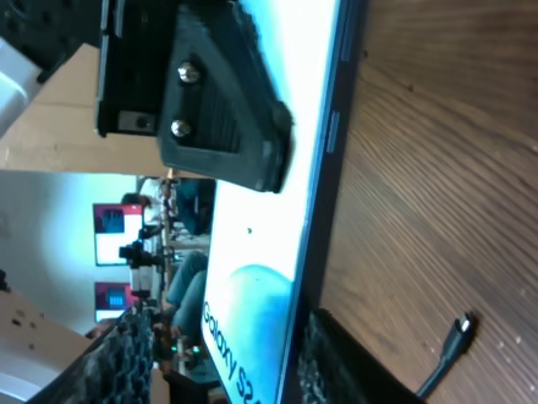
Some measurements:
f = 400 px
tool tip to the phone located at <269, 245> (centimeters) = 2.3
